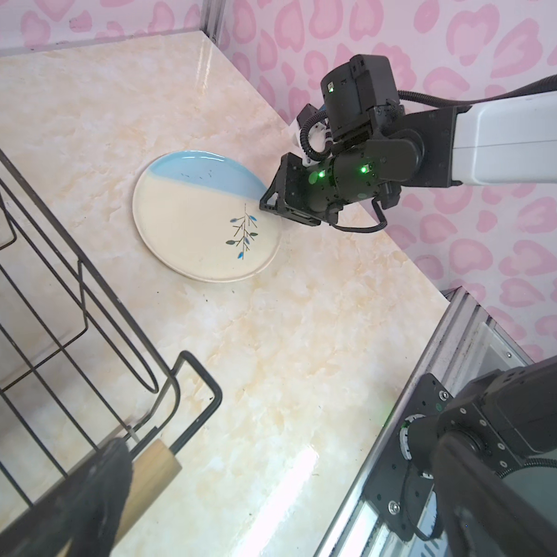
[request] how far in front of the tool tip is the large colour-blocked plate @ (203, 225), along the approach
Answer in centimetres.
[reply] 36.1 centimetres.
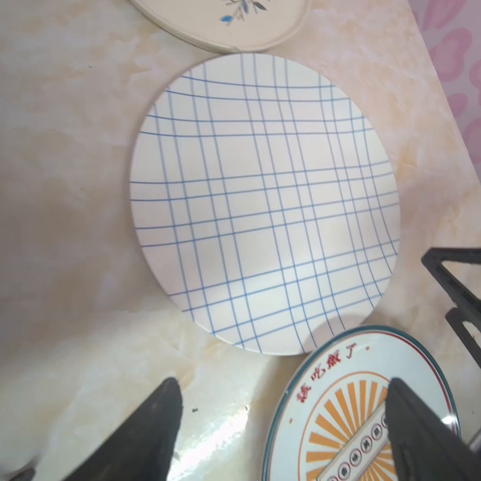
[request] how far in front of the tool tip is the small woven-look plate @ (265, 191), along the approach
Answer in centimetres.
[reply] 17.2 centimetres.
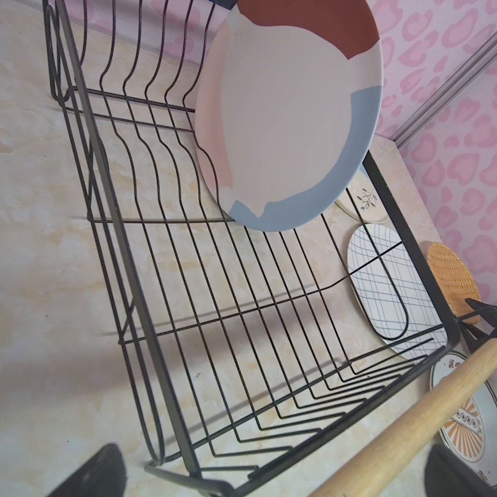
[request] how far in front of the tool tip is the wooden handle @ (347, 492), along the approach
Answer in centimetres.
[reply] 2.4 centimetres.
